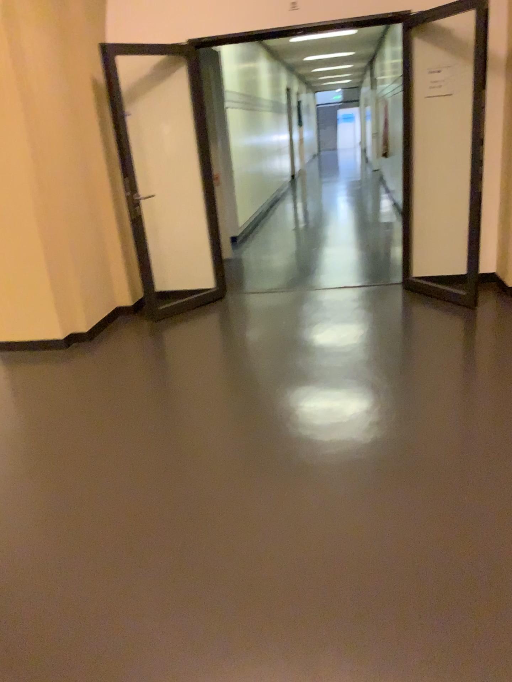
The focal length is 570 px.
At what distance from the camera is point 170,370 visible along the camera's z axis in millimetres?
3885

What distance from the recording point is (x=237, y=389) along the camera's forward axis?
3498mm

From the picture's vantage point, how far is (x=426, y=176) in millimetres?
4758

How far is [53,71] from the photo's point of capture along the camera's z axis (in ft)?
13.7

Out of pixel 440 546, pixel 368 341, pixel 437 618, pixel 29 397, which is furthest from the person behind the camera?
pixel 368 341

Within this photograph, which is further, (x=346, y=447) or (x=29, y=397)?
(x=29, y=397)

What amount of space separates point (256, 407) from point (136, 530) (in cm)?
111

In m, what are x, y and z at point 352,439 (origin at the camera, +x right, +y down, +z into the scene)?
(0.48, 0.52, 2.81)

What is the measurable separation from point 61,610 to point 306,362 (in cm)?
221

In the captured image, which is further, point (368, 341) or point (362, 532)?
point (368, 341)

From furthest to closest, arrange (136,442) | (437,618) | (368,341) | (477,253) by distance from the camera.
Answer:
(477,253), (368,341), (136,442), (437,618)

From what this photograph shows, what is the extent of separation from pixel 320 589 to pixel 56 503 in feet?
4.19

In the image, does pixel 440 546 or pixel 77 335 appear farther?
pixel 77 335

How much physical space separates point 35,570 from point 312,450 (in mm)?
1306

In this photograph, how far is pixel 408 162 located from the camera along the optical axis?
4.81m

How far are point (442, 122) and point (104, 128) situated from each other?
276 centimetres

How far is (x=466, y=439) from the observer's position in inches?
107

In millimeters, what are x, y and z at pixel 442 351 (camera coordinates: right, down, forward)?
(1222, 118, 3709)

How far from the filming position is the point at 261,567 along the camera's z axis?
6.73 feet

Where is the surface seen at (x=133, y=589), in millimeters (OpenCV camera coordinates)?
(-429, 902, 2012)

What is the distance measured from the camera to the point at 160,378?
3775 millimetres

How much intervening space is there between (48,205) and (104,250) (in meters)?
0.86

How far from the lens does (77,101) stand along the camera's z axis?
4.45 meters
